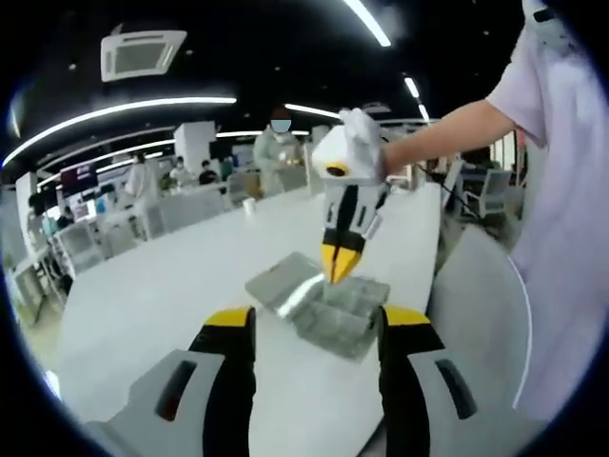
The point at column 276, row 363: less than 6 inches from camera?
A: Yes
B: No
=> B
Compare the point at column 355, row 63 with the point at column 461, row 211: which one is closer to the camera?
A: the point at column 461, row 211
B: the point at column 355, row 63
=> A
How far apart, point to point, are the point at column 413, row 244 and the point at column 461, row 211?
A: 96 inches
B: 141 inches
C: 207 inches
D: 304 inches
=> A
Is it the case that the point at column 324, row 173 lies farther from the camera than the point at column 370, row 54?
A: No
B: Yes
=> A
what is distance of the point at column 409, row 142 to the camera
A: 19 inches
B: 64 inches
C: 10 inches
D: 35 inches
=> C
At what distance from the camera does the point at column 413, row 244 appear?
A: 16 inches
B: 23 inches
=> B
